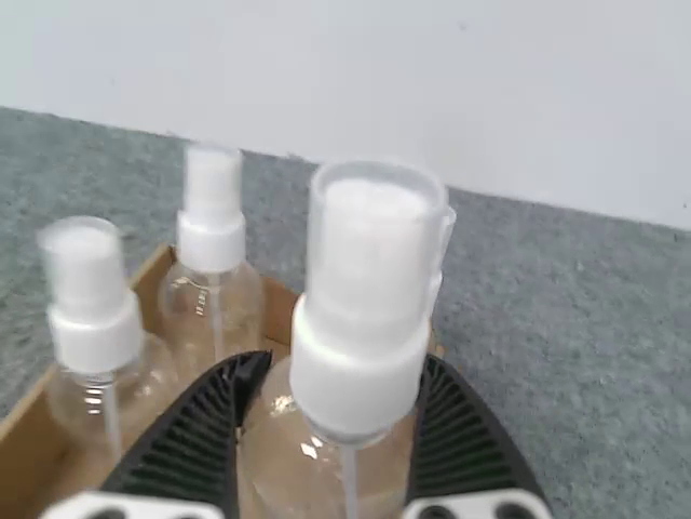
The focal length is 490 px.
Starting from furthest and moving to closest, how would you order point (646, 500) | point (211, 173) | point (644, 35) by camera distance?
1. point (644, 35)
2. point (646, 500)
3. point (211, 173)

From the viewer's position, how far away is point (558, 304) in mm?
370

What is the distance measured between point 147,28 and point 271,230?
21.5cm

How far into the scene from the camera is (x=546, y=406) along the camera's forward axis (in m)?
0.312

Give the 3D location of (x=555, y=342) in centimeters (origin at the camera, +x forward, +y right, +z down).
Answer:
(34.6, 14.2, 5.8)

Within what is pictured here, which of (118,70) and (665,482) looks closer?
(665,482)

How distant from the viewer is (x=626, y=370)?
1.116ft

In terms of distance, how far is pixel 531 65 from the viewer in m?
0.418

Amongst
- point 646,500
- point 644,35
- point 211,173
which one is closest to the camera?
point 211,173

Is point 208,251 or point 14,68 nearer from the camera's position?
point 208,251

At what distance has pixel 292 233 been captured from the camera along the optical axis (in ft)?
1.394

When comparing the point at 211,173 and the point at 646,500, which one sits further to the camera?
the point at 646,500

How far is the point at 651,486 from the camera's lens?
0.936ft

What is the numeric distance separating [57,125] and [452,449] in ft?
1.735

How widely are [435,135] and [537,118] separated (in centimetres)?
9.3

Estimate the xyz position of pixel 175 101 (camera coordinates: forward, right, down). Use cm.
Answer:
(48.7, -17.9, -15.9)

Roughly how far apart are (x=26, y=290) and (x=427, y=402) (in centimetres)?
34.4

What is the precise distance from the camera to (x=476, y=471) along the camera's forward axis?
0.085m

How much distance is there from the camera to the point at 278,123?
493 millimetres

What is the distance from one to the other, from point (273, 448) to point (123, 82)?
1.574ft

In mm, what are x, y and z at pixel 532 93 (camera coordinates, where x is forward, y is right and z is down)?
(432, 157, -147)

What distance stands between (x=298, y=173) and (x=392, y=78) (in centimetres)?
12.6

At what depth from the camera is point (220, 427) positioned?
9.5 centimetres
